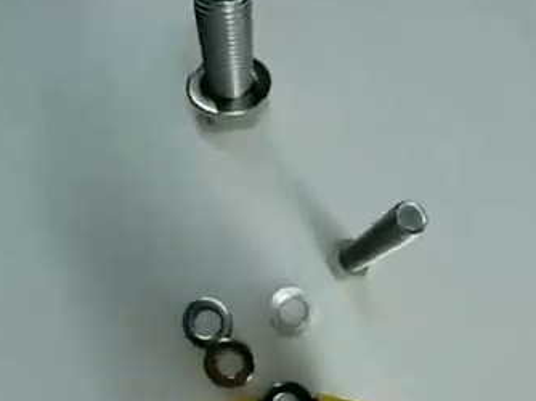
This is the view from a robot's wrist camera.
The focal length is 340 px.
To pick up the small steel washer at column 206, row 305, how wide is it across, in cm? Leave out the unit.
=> 2.0
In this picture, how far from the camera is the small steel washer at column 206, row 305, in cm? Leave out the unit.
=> 13.0
